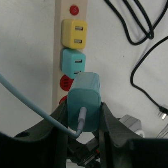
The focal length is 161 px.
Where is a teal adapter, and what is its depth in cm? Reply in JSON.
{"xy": [73, 62], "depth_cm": 24.7}
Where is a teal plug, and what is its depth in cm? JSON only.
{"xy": [85, 99], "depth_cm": 13.5}
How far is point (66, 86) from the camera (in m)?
0.30
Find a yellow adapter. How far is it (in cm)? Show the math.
Pixel: (74, 33)
Opposite edges: (73, 49), (74, 19)
Size in the image = √((74 − 73)² + (49 − 19)²) = 30 px
Actual size ≈ 4.2 cm
Distance = focal length × actual size / size in the image = 161 × 4.2 / 30 = 22.5 cm
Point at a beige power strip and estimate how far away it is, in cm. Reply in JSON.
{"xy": [58, 48], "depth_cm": 27.6}
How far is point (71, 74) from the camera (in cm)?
25.4
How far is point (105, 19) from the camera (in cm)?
32.5
